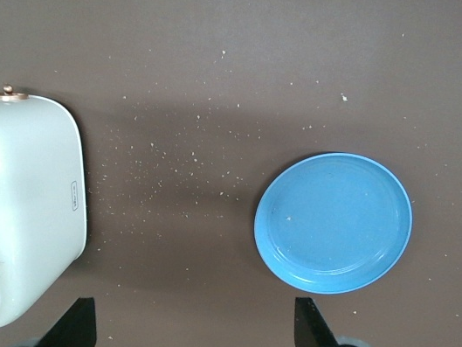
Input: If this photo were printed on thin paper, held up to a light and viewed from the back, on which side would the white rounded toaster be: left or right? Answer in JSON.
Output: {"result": "right"}
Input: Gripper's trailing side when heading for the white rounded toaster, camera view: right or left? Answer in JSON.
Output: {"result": "right"}
